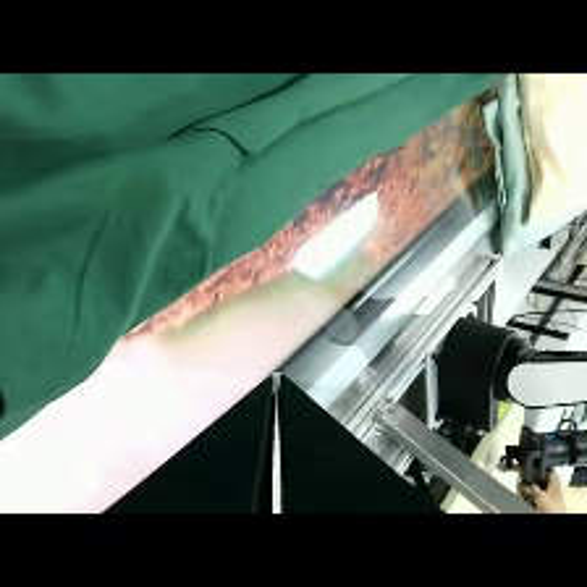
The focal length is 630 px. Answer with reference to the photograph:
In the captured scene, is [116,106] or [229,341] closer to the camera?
[116,106]

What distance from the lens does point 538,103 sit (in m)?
0.765

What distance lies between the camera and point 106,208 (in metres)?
0.352

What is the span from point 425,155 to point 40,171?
0.472m

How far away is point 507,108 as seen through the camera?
76.1cm

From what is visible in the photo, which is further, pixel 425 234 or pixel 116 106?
pixel 425 234

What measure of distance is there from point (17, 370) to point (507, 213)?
2.427 feet

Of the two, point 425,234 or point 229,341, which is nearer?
point 229,341

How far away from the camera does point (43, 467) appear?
38.9 centimetres

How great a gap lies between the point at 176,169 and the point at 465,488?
1.366 ft

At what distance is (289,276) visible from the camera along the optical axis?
0.540 metres

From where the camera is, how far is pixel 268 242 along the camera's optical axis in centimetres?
51.1

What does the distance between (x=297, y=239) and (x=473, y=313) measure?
0.411 meters

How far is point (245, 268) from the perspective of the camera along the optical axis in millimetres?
494

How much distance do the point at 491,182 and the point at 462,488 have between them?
0.437 metres

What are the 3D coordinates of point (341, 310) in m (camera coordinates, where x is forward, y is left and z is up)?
(0.634, -0.069, -0.007)

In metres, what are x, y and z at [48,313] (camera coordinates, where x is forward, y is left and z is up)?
(0.336, 0.120, -0.005)

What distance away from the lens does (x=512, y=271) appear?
39.66 inches

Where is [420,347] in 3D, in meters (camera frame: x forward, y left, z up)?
(0.765, -0.178, -0.053)

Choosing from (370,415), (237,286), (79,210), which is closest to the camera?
(79,210)

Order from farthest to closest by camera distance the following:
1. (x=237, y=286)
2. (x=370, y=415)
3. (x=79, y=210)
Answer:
(x=370, y=415)
(x=237, y=286)
(x=79, y=210)

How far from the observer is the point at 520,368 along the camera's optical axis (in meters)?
0.741

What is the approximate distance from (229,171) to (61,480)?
22.8cm
